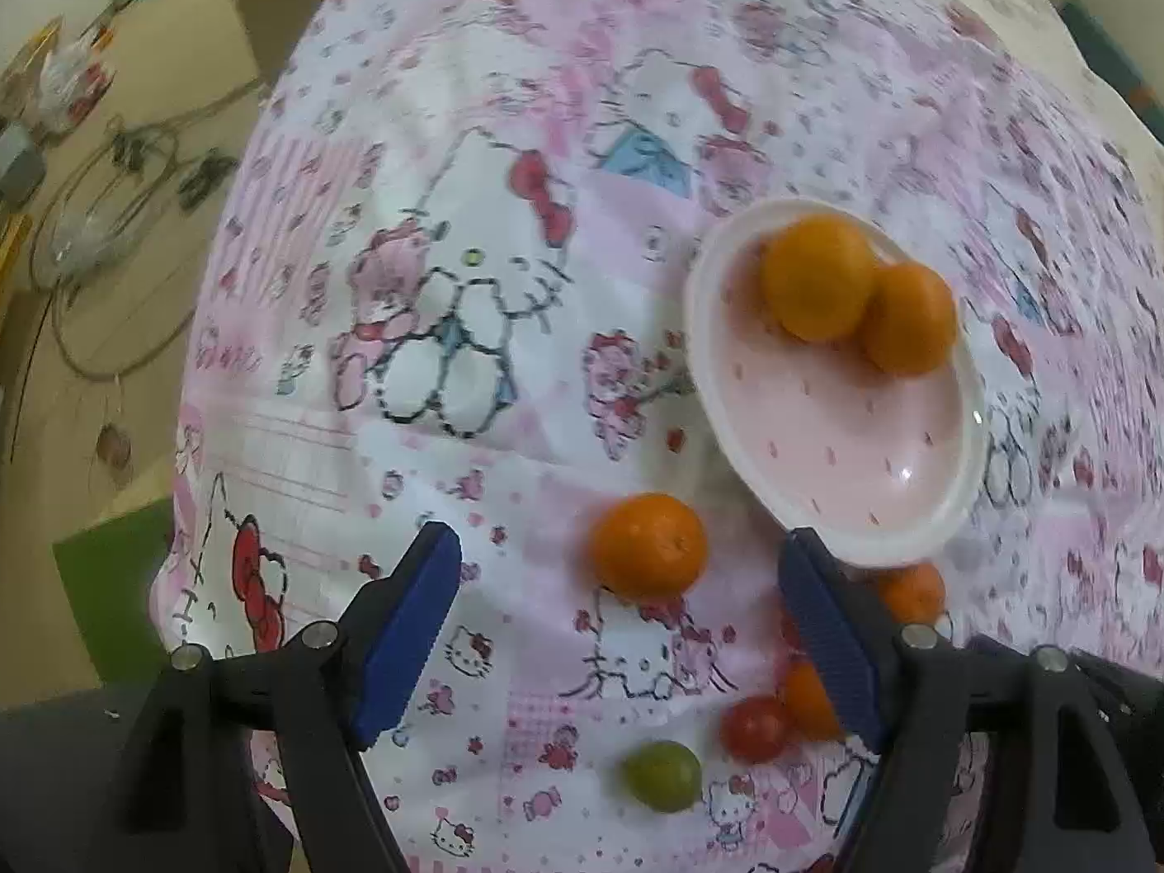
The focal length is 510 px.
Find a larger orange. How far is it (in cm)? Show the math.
Location: (648, 546)
Opposite edges: (593, 567), (703, 530)
Span in pixels = sqrt((703 - 593)^2 + (567 - 530)^2) = 116 px
Physical span: about 4.2 cm
Distance = focal length * physical span / span in pixels = 510 * 4.2 / 116 = 18.5 cm
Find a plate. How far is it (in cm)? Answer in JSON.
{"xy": [845, 449], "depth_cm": 24.0}
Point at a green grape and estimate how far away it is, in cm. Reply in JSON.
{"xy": [662, 773], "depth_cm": 15.2}
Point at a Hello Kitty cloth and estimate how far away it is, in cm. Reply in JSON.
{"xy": [497, 151], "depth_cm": 20.3}
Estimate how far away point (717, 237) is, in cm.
22.6
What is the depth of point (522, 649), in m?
0.167
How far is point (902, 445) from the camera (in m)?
0.250
